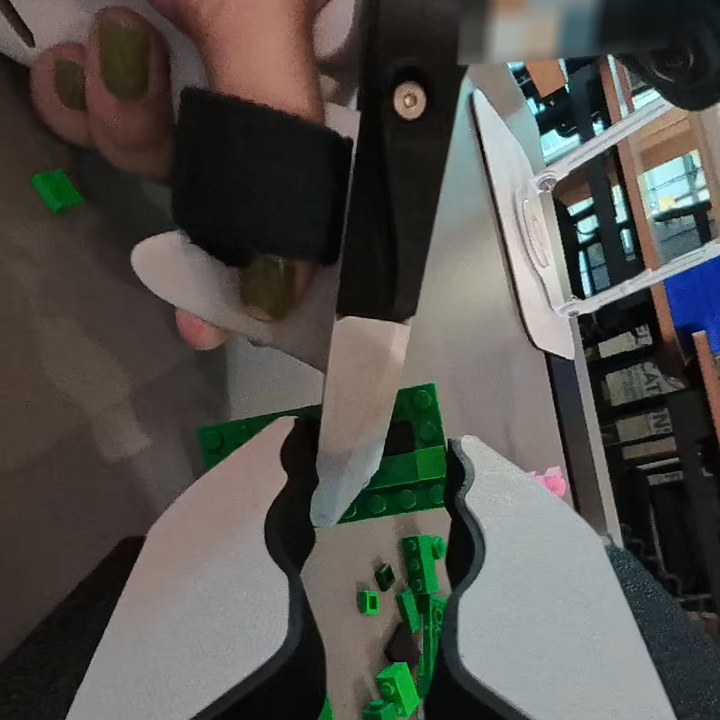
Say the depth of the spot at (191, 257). 127 mm.
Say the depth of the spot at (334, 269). 124 mm.
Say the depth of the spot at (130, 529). 129 mm.
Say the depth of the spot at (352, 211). 112 mm.
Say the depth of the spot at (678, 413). 1558 mm.
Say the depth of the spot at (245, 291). 122 mm.
